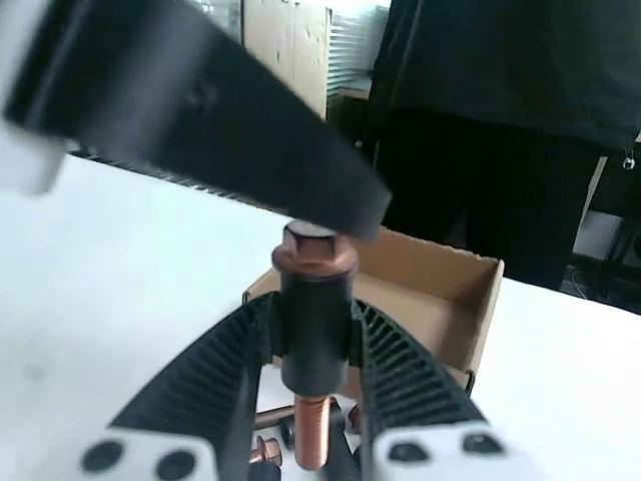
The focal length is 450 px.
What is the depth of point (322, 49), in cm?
130.0
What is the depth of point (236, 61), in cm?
6.6
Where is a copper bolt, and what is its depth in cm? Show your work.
Location: (310, 410)
Edge pixels: (294, 433), (328, 433)
Apparent size = 328 - 294 = 34 px
Physical size ~ 1.1 cm
Depth = focal length * physical size / apparent size = 450 * 1.1 / 34 = 14.6 cm
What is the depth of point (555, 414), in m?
0.288
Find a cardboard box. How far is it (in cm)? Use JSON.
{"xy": [437, 290], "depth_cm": 42.2}
